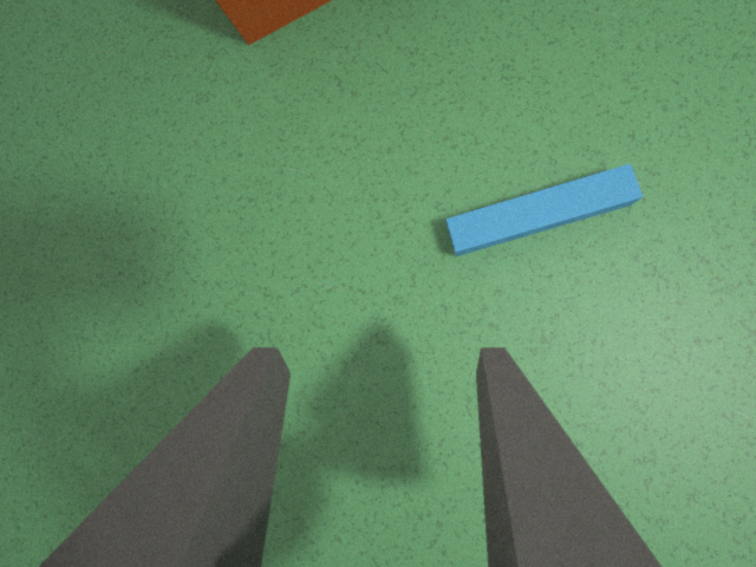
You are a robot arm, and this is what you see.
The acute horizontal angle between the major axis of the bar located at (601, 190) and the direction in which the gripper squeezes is 16°.
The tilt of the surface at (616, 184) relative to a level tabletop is 0°.
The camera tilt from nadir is 13°.
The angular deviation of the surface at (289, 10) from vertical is 0°.
